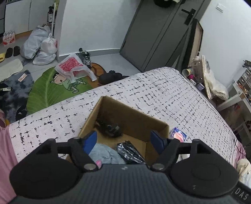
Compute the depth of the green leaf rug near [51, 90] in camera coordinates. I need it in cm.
81.3
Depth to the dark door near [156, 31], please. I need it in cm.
113.0
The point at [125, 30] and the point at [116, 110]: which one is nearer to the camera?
point at [116, 110]
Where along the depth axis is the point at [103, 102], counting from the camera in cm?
23.6
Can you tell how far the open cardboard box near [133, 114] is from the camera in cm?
24.0
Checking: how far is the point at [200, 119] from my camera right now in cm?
45.4
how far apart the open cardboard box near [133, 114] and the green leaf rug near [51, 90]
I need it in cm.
84.4
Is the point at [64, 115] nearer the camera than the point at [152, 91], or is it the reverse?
point at [64, 115]
